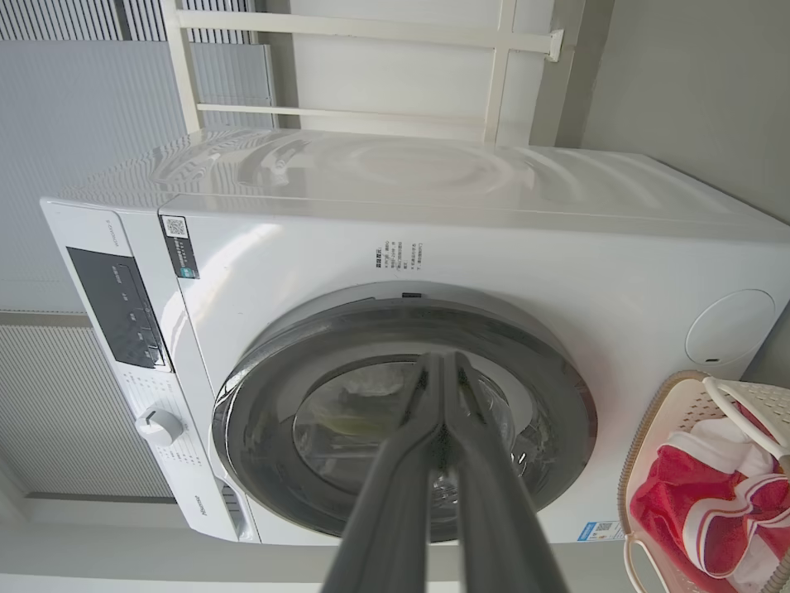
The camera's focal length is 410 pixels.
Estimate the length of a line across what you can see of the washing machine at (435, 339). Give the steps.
Actual span ≈ 75.3 cm
Edges: (97, 333), (758, 346)
Span in the image = √((758 − 97)² + (346 − 333)²) = 661 px
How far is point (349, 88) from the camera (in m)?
0.983
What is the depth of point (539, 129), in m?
1.019
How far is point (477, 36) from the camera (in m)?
0.918
